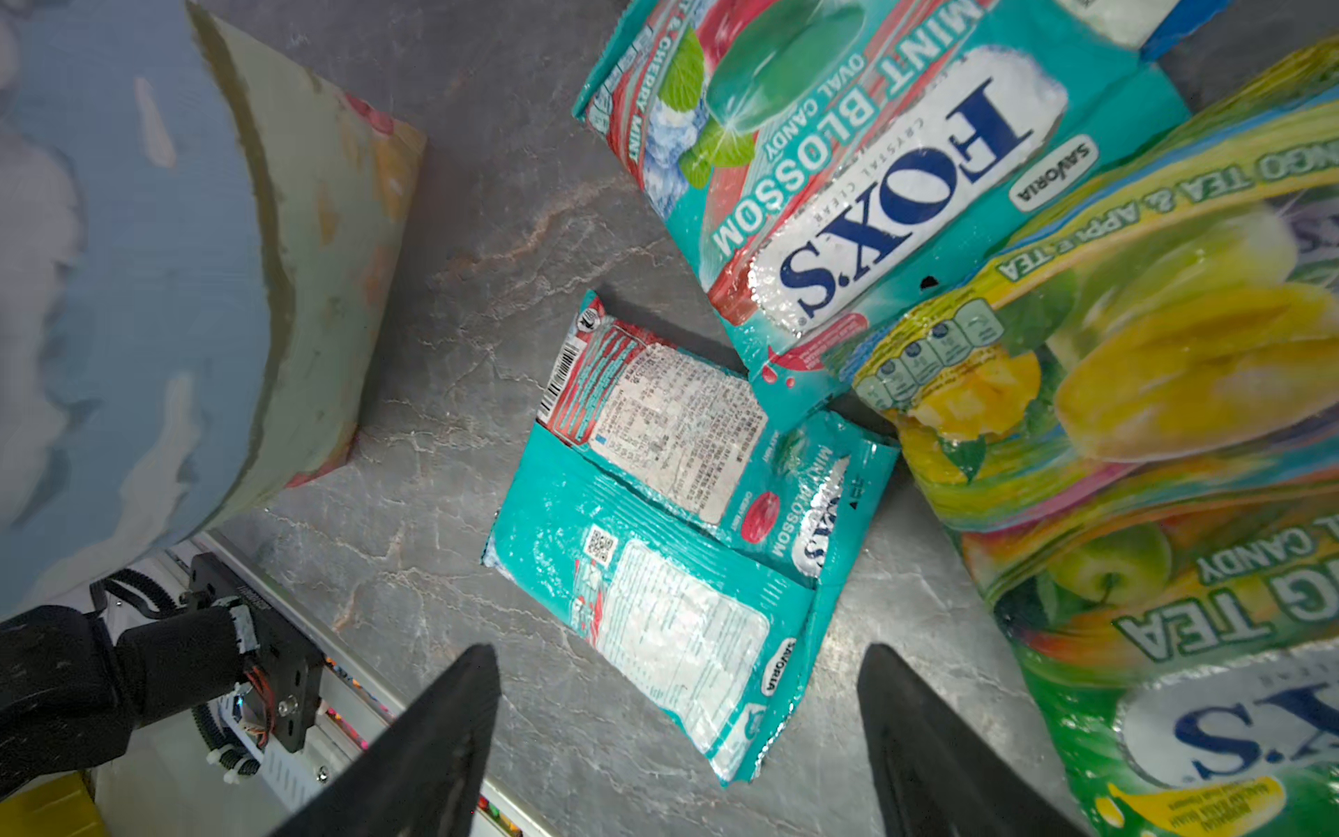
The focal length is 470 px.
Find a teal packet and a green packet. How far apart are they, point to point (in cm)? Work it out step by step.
Teal packet: at (704, 617), depth: about 16.4 cm
Green packet: at (1109, 393), depth: about 11.2 cm
Gap across the image: about 11.8 cm
Depth gap = 16.4 - 11.2 = 5.2 cm
Total distance = sqrt(gap across the image^2 + depth gap^2) = sqrt(11.8^2 + 5.2^2) = 12.9 cm
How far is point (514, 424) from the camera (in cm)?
24.6
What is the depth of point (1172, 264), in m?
0.106
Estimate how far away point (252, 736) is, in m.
0.350
